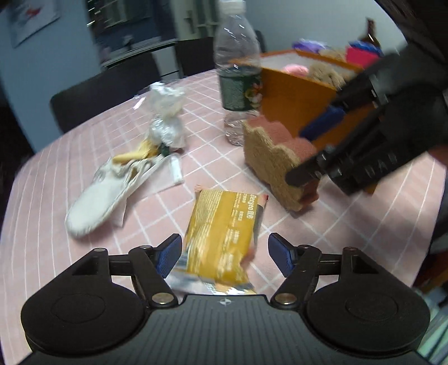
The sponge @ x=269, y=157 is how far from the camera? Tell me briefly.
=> From the lens, the sponge @ x=269, y=157 is about 20.8 cm away.
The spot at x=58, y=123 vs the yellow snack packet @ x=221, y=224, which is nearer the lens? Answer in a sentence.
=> When the spot at x=58, y=123 and the yellow snack packet @ x=221, y=224 are compared by distance to the camera, the closer is the yellow snack packet @ x=221, y=224.
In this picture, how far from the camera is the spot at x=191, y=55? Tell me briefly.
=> The spot at x=191, y=55 sits 69.8 cm from the camera.
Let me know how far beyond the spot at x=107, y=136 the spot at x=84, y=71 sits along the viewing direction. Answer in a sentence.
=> The front-to-back separation from the spot at x=107, y=136 back to the spot at x=84, y=71 is 82.4 cm.
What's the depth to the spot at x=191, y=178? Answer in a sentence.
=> Relative to the camera, the spot at x=191, y=178 sits at a depth of 28.3 cm.
